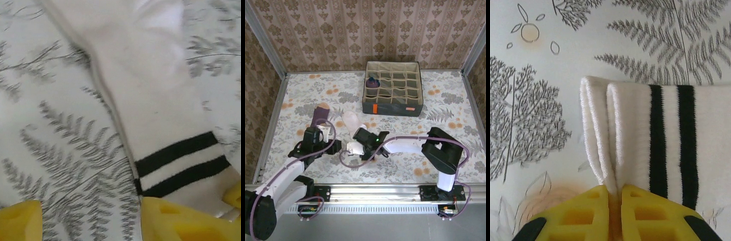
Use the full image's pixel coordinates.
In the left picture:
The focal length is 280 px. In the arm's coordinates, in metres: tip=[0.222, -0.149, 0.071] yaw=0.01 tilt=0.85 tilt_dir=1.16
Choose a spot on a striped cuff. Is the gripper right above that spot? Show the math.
Striped cuff: at (181, 164)
Spot straight below the gripper: (42, 207)
Offset right in the picture ~ 0.089 m
Offset up in the picture ~ 0.024 m
Picture right, in the arm's axes = (cos(yaw), sin(yaw)) = (cos(0.01), sin(0.01)) = (1.000, 0.010)
Picture up, in the arm's axes = (-sin(yaw), cos(yaw)) = (-0.010, 1.000)
Move = offset right * picture right + offset up * picture up = 0.089 * (1.000, 0.010) + 0.024 * (-0.010, 1.000) = (0.089, 0.025) m
New position = tip + move = (0.222, -0.149) + (0.089, 0.025) = (0.311, -0.124) m
Distance to move = sqrt(0.089**2 + 0.025**2) = 0.092 m
Lined up (within 0.02 m)? 0.092 >= 0.02, so no
